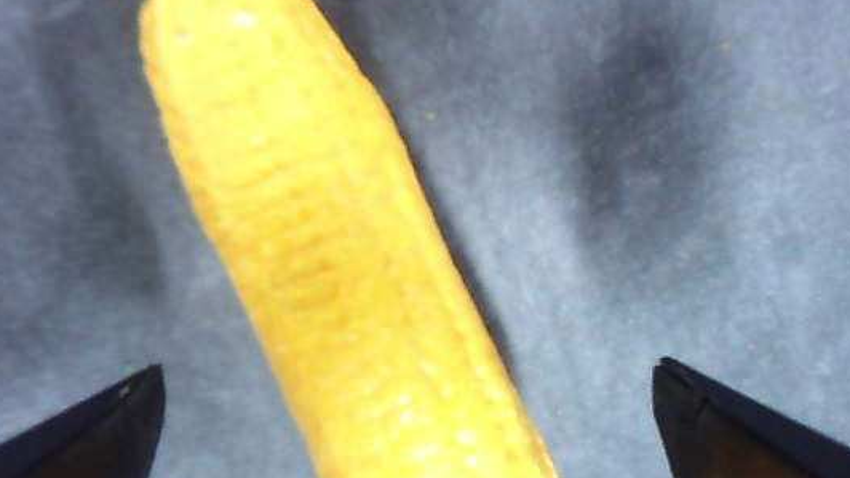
Q: What distance lies between the small yellow-orange corn cob and the tips of the gripper?
A: 23mm
